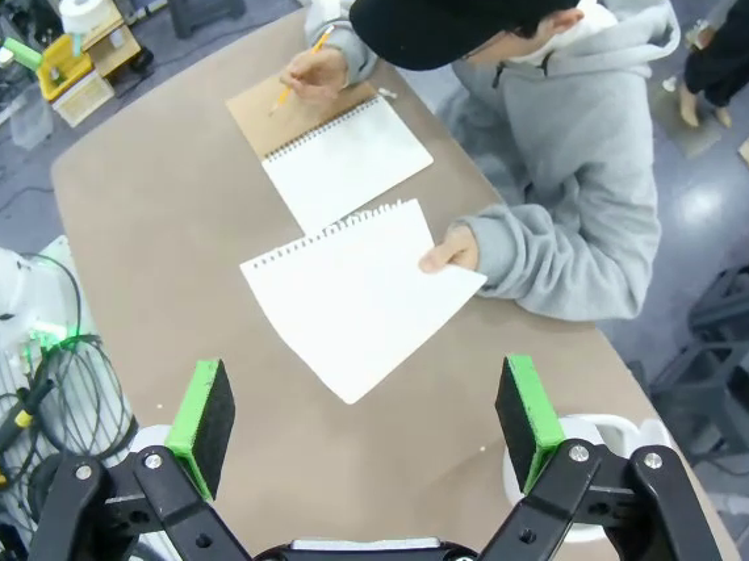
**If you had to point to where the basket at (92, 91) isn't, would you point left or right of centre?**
right

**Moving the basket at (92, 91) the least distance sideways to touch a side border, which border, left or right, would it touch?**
left

